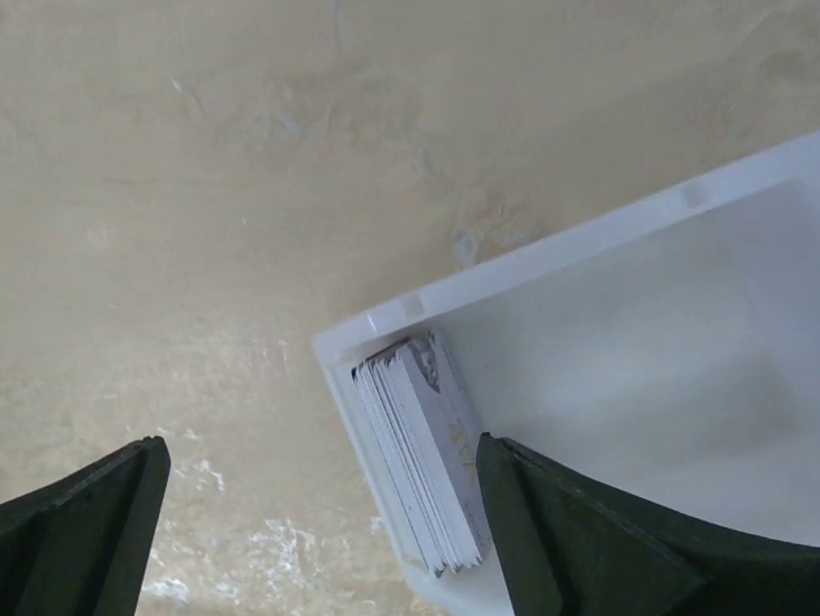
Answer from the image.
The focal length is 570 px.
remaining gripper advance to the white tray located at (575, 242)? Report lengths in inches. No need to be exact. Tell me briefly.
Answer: 4 in or so.
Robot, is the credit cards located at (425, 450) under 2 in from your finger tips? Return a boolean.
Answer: false
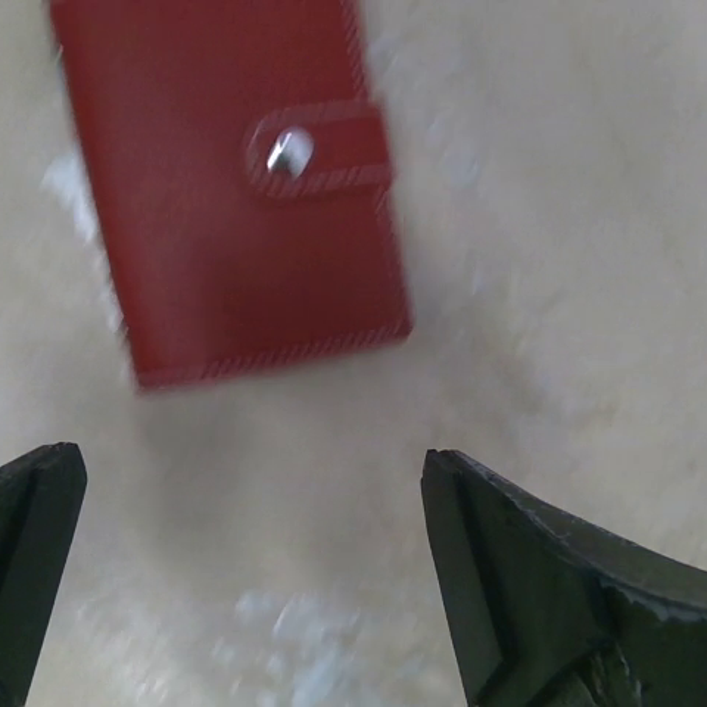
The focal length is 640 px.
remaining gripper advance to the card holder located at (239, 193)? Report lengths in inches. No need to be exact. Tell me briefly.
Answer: 2 in or so.
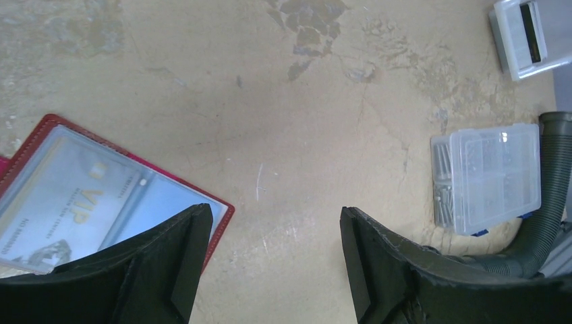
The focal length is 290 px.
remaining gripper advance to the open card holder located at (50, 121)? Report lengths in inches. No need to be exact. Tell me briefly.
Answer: 3 in or so.
